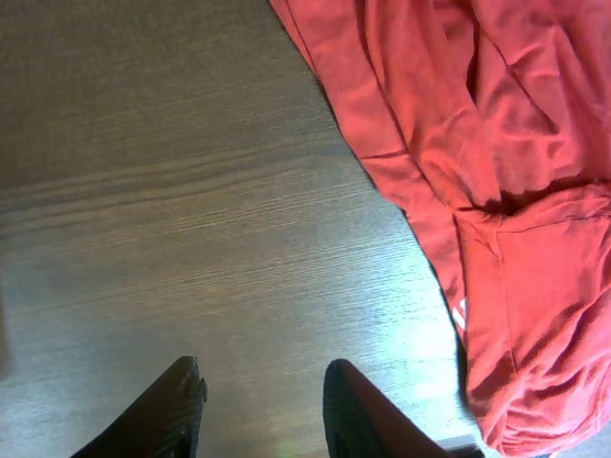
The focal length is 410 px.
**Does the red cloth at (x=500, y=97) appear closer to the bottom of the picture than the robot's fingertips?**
no

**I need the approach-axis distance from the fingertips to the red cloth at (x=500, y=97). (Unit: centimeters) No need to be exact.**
23 centimeters

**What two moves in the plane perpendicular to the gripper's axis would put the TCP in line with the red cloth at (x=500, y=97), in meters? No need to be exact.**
right: 0.16 meters; up: 0.04 meters

